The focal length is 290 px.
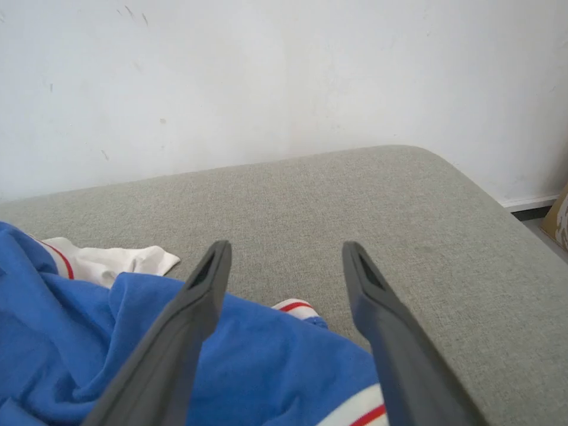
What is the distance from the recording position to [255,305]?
0.202 m

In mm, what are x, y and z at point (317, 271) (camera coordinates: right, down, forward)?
(30, 54, 269)

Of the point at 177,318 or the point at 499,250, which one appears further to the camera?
the point at 499,250

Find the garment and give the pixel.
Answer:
(29, 331)

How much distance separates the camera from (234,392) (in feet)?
0.589

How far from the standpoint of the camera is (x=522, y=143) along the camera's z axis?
0.624 m

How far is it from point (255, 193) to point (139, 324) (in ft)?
0.720

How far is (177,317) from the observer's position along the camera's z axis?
0.077 metres

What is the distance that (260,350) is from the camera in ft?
0.610

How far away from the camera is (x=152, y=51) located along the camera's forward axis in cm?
43.7

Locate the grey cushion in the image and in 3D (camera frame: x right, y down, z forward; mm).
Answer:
(413, 196), at (159, -21, 359)

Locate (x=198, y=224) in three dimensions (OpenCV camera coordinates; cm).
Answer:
(-9.7, 1.3, 33.0)

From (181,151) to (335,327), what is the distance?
446 millimetres

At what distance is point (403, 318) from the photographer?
0.238 ft

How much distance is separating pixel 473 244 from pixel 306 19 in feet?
1.266

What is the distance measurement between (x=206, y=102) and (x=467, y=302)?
46.5cm

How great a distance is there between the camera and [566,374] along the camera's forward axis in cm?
19.6

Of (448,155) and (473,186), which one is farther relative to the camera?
(448,155)

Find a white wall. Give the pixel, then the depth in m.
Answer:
(206, 77), 0.471 m

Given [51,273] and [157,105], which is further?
[157,105]
